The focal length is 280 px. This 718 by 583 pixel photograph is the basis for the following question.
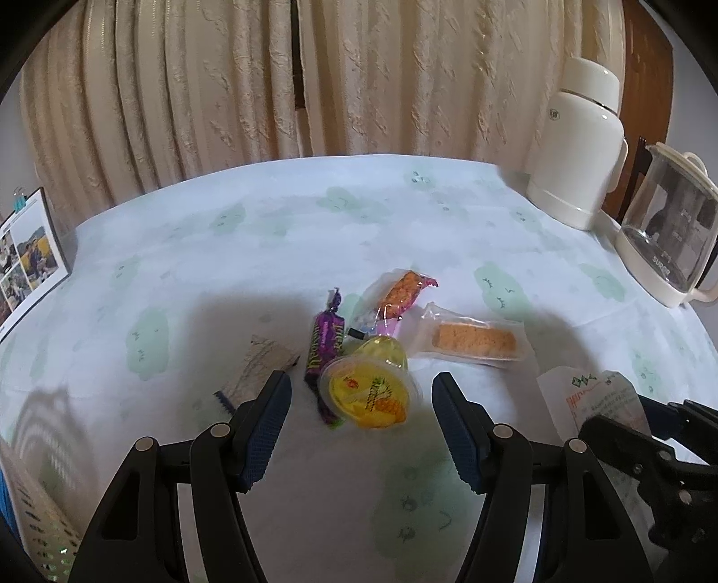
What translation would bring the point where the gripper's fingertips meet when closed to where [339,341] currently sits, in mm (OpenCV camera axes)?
(-12, -13, 27)

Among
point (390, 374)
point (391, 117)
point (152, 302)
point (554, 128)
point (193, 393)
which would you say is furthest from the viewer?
point (391, 117)

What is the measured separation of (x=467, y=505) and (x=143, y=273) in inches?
12.37

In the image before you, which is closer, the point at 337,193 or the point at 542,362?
the point at 542,362

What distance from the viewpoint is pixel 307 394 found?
5.54 inches

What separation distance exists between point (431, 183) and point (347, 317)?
246 millimetres

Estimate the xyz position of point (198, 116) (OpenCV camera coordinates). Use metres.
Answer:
(-0.437, -0.509, 0.521)

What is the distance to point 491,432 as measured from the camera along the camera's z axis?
0.240ft

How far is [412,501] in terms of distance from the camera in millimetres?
102

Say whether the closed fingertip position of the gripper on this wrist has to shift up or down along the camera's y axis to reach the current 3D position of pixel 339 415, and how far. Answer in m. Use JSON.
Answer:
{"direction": "down", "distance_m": 0.020}

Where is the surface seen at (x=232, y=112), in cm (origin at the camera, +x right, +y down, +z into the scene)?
(-35.5, -53.3, 57.0)

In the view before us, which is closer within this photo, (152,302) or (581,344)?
(581,344)

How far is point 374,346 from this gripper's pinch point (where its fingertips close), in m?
0.016

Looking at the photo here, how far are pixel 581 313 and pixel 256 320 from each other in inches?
10.10

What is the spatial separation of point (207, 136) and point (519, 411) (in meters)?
0.879

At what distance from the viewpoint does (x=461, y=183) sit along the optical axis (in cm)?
33.7

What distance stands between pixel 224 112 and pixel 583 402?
0.896 m

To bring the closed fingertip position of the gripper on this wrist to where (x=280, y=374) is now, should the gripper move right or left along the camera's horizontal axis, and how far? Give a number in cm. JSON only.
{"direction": "left", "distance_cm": 3.2}

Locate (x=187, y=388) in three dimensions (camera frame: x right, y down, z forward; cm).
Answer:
(-10.3, 5.0, 13.7)

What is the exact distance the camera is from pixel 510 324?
15.7 centimetres

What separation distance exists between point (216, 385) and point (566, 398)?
189 mm

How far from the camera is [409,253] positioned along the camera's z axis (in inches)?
8.81

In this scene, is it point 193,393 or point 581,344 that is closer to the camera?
point 193,393

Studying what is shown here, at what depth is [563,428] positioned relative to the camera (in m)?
0.094

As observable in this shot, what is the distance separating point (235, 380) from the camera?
0.437 feet

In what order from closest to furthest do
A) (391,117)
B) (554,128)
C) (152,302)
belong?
(152,302)
(554,128)
(391,117)

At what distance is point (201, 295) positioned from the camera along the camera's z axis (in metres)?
0.189
